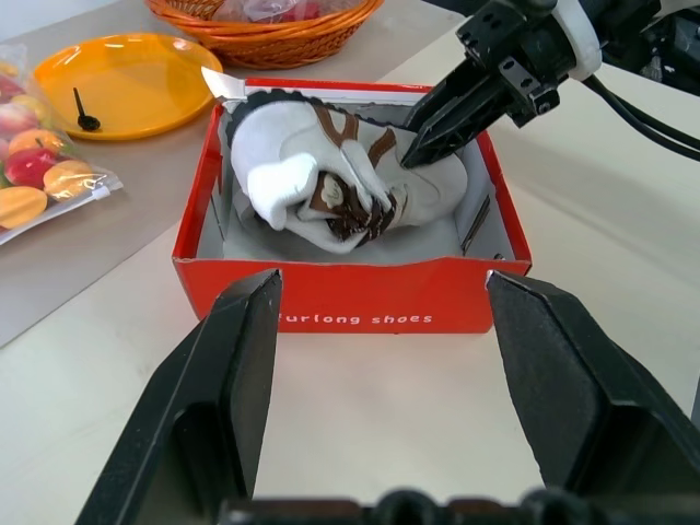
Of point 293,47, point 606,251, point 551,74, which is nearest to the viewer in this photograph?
point 551,74

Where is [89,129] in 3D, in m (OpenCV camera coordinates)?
(-0.244, -0.129, 0.394)

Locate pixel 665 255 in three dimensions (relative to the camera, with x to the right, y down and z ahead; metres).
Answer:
(0.237, -0.009, 0.322)

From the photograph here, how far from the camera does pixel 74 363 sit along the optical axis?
10.29 inches

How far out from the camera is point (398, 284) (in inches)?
9.22

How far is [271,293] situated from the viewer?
0.299ft

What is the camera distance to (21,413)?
24.1 cm

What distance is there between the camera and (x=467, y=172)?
0.320 m

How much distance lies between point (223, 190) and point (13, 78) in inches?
9.32

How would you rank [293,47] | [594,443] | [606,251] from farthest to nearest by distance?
[293,47], [606,251], [594,443]

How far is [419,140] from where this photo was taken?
267 mm

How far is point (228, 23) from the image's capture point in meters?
0.408

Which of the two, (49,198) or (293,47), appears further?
(293,47)

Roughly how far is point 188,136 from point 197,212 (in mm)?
191

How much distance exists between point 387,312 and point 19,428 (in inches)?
8.51

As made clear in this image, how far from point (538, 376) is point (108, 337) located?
27.4 centimetres

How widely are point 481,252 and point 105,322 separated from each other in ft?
0.827

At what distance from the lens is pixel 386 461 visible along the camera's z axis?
224 millimetres

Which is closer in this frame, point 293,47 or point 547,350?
point 547,350

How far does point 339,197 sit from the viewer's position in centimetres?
24.7

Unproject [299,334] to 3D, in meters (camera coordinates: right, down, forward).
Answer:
(-0.033, 0.042, 0.270)
